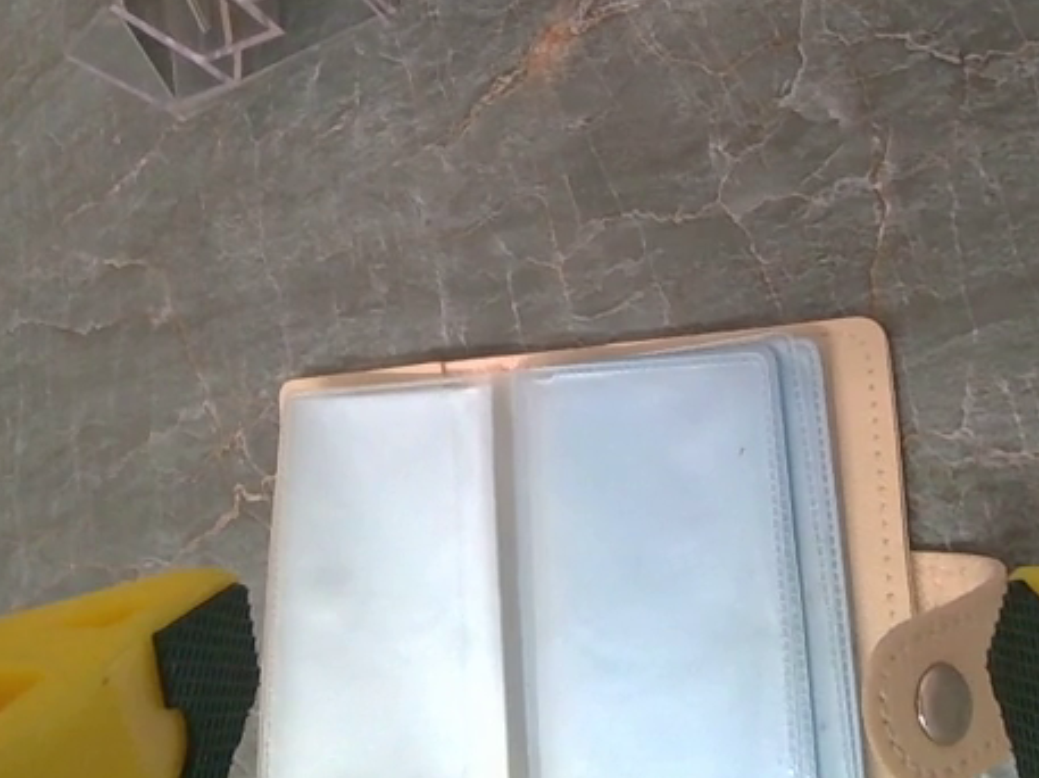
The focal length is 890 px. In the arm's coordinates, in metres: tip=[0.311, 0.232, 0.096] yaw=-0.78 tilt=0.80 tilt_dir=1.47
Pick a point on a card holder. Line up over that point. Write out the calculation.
Card holder: pixel (589, 601)
Where the gripper would land: (851, 526)
Gap right in the image ≈ -0.053 m
Gap up in the image ≈ -0.017 m
Image right, in the arm's axes = (cos(yaw), sin(yaw)) = (cos(-0.78), sin(-0.78)) = (0.711, -0.703)
Image up, in the arm's axes = (-sin(yaw), cos(yaw)) = (0.703, 0.711)
Move = gap right × image right + gap up × image up = -0.053 × (0.711, -0.703) + (-0.017) × (0.703, 0.711) = (-0.050, 0.025) m
Goal = tip + move = (0.311, 0.232) + (-0.050, 0.025) = (0.261, 0.257) m
Length of the move = √((-0.050)² + 0.025²) = 0.056 m
Lined up already (within 0.02 m)? 0.056 ≥ 0.02, so no
